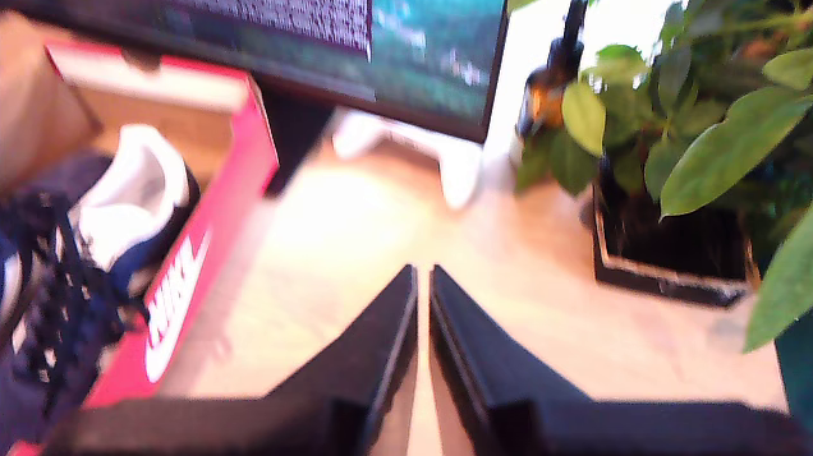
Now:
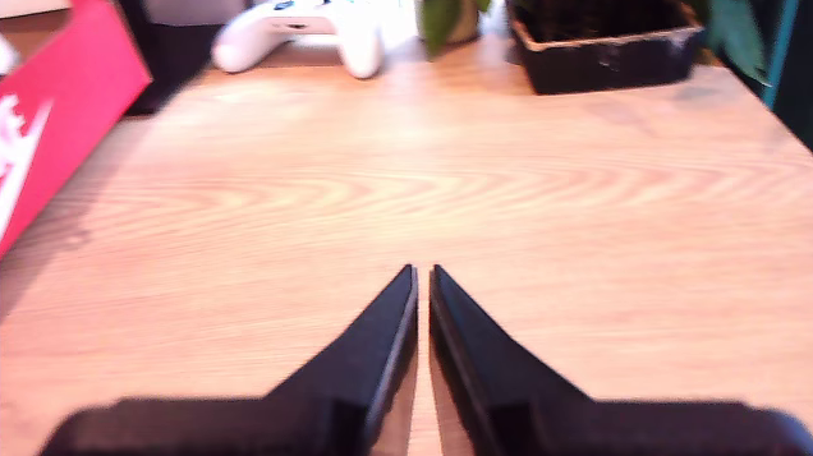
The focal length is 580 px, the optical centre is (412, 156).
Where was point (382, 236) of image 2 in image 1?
hidden
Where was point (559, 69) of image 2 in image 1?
[621, 278]
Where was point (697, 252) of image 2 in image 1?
out of view
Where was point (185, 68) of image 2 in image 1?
[307, 140]
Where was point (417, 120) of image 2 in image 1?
[491, 283]
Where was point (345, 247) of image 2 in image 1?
[416, 424]
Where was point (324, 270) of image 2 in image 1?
hidden
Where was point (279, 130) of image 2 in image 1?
[378, 257]
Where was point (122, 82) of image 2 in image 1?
[259, 174]
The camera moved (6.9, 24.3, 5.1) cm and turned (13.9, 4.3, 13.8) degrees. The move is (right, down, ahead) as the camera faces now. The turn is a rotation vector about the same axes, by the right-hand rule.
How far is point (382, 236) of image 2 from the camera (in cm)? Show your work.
Match in image 1: hidden, so can't triangulate
Estimated depth ≈ 32.5 cm
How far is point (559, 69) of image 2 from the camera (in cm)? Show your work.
Match in image 1: (621, 278)
Lens distortion: small
Without the rotation = (621, 278) rotated by (-13.9, -4.3, -13.8) degrees = (628, 376)
Disparity in y = 376 - 69 = 307 px
Pixels from centre = 376 - 156 = 220 px
Depth = (focal length × move down - pixels from centre × move ahead) / disparity = (580 × 24.3 - 220 × 5.1) / 307 = (14094 - 1122) / 307 = 12972 / 307 = 42.3 cm
